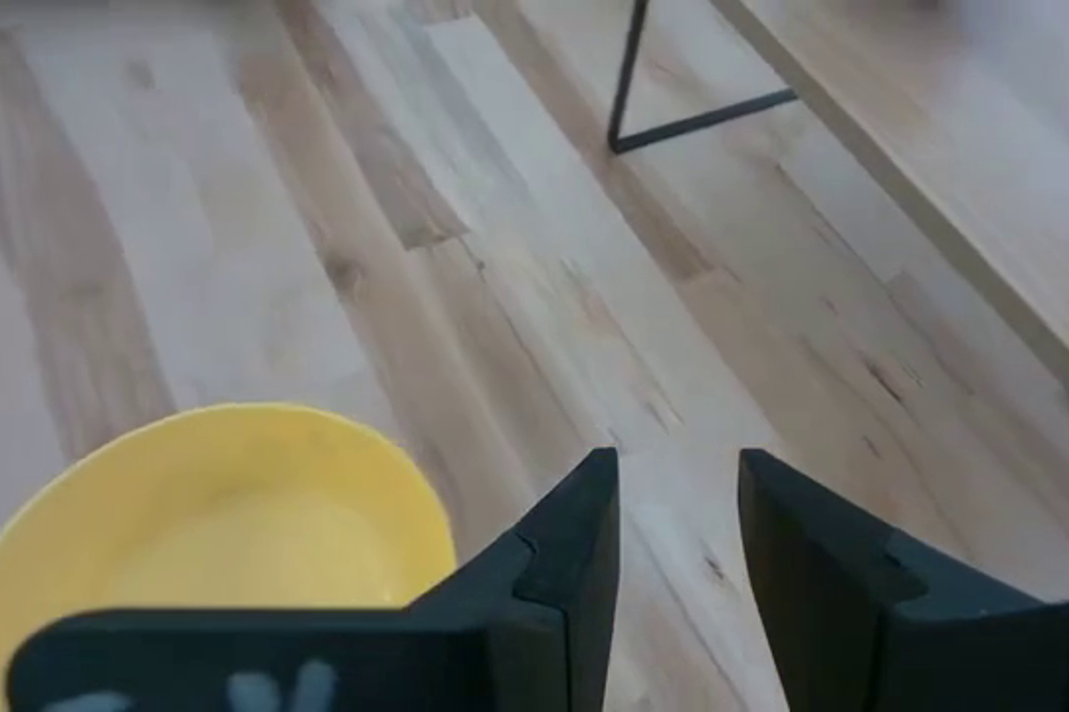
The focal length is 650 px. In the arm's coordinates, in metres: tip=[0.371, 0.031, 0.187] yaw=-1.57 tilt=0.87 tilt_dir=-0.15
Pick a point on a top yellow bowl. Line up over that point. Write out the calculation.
Top yellow bowl: at (218, 525)
Where the gripper would land: (557, 615)
Offset right in the image ≈ -0.121 m
Offset up in the image ≈ 0.016 m
Image right, in the arm's axes = (cos(yaw), sin(yaw)) = (cos(-1.57), sin(-1.57)) = (0.001, -1.000)
Image up, in the arm's axes = (-sin(yaw), cos(yaw)) = (1.000, 0.001)
Move = offset right × image right + offset up × image up = -0.121 × (0.001, -1.000) + 0.016 × (1.000, 0.001) = (0.016, 0.121) m
Goal = tip + move = (0.371, 0.031) + (0.016, 0.121) = (0.387, 0.152) m
Length of the move = √(0.016² + 0.121²) = 0.122 m
Lined up to begin with (within 0.02 m)? 0.122 ≥ 0.02, so no
